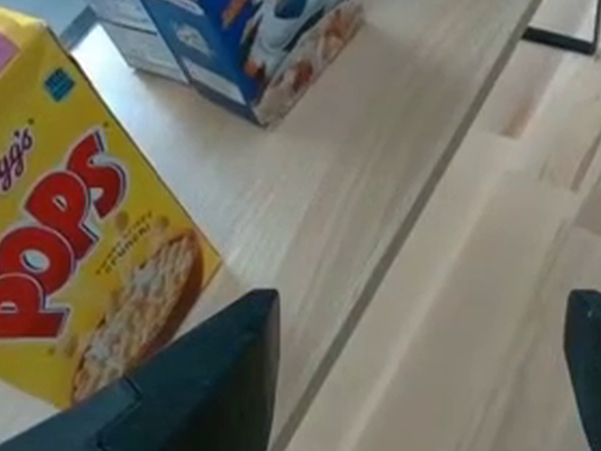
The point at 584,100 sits 43.2 cm from the camera.
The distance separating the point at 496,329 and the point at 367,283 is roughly 15.6 cm.
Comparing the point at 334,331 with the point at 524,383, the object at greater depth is the point at 524,383.
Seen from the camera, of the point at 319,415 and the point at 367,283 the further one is the point at 319,415.
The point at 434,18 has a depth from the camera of 30.1 cm.
